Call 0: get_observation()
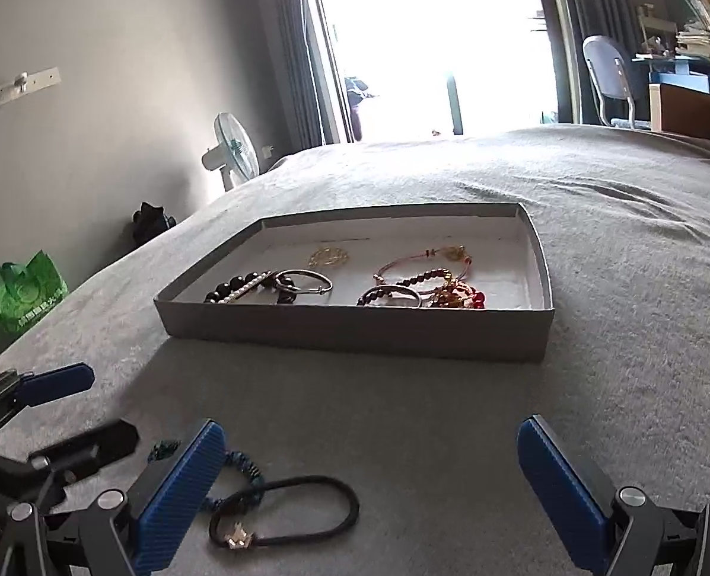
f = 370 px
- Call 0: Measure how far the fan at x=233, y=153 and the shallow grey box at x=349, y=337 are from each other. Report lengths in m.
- 1.78 m
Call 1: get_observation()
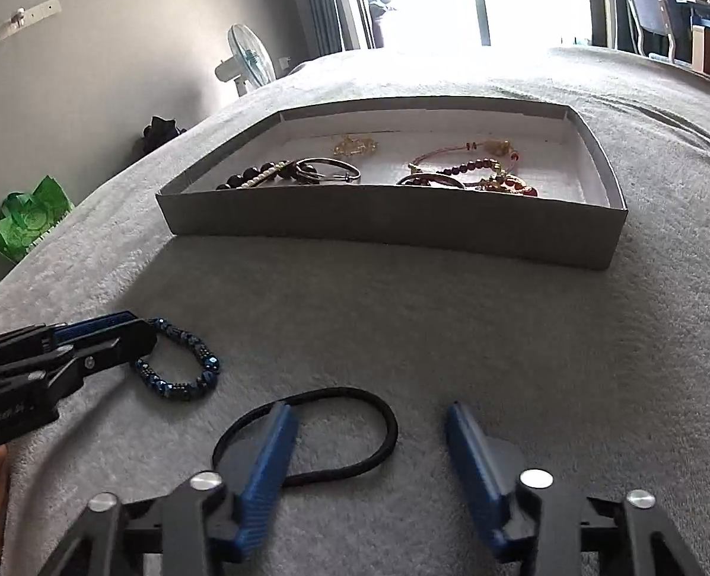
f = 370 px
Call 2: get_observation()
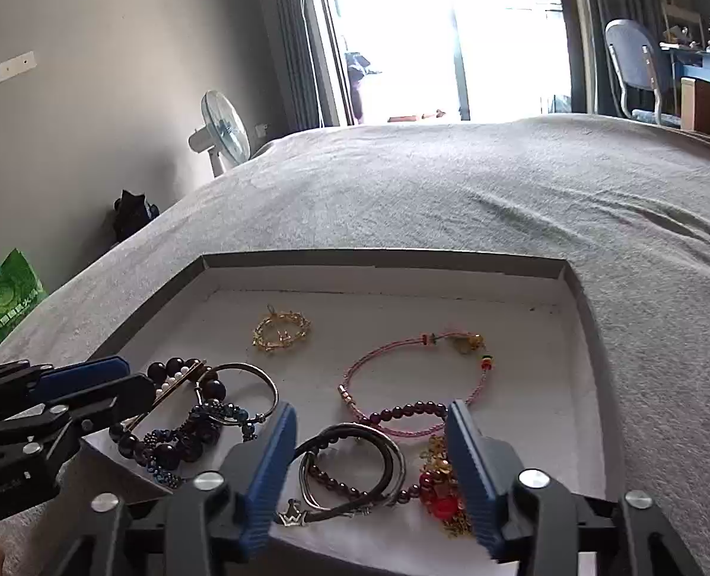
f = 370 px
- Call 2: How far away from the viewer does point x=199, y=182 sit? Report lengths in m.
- 1.78 m
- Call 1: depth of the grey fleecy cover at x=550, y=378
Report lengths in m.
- 0.11 m
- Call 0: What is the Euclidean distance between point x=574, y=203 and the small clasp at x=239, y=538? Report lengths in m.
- 0.47 m
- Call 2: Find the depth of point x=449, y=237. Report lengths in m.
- 0.33 m
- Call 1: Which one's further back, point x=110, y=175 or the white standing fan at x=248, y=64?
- the white standing fan at x=248, y=64
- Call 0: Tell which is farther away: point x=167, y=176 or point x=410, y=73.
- point x=410, y=73
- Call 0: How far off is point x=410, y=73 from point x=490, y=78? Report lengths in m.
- 0.64 m
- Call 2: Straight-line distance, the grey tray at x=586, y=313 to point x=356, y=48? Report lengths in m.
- 3.04 m
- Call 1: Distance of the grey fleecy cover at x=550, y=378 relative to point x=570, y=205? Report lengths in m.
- 0.08 m
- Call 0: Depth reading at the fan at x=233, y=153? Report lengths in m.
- 1.71 m
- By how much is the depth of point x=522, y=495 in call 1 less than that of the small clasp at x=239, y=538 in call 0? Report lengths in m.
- 0.05 m
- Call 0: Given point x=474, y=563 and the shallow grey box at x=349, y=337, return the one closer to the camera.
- point x=474, y=563
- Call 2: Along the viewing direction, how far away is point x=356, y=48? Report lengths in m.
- 2.49 m
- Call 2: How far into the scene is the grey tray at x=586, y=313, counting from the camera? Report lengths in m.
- 0.17 m
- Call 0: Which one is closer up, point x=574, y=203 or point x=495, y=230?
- point x=495, y=230
